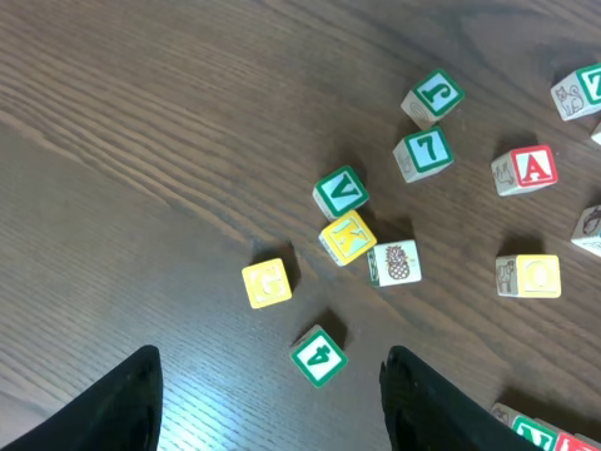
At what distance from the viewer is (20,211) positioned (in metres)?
0.321

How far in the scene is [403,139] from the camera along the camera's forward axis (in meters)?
0.311

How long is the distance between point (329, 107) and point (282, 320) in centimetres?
17.9

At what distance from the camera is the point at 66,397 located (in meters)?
0.303

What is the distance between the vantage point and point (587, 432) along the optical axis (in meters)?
0.316

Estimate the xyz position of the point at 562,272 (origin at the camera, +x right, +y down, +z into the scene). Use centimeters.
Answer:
(20.3, 3.7, 33.1)

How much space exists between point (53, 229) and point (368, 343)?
271 mm

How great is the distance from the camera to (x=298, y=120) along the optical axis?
1.117 feet

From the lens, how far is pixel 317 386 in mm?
283

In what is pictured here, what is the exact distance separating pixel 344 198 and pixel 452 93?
11.6cm

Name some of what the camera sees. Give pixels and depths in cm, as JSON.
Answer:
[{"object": "yellow cube", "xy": [266, 282], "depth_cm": 29.1}]

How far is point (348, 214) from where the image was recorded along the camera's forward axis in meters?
0.299

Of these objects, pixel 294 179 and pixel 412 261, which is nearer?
pixel 412 261

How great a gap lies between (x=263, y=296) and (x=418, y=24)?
26.5 cm

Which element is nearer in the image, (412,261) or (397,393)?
(397,393)

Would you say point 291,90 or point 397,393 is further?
point 291,90

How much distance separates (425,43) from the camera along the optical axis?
354 mm

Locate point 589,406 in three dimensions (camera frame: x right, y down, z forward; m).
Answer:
(0.214, 0.135, 0.318)
